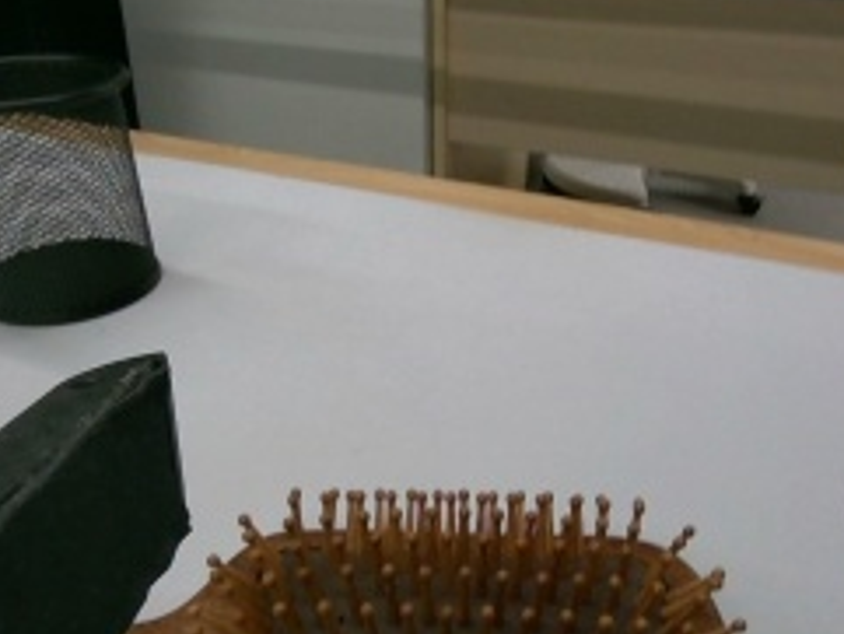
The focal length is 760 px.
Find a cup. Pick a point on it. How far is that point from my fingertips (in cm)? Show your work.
Where the fingertips would meet: pixel (512, 380), depth: about 11.2 cm
Cup: pixel (15, 117), depth: about 28.8 cm
Ahead = object depth - fingertip depth = 28.8 - 11.2 = 17.6 cm
Right of the fingertips: about -17.5 cm
Down from the fingertips: about -9.0 cm
Straight-line distance = sqrt(ahead^2 + right^2 + down^2) = sqrt(17.6^2 + (-17.5)^2 + (-9.0)^2) = 26.4 cm
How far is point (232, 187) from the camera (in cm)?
48.6
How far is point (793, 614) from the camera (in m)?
0.203
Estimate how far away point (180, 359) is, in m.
0.312
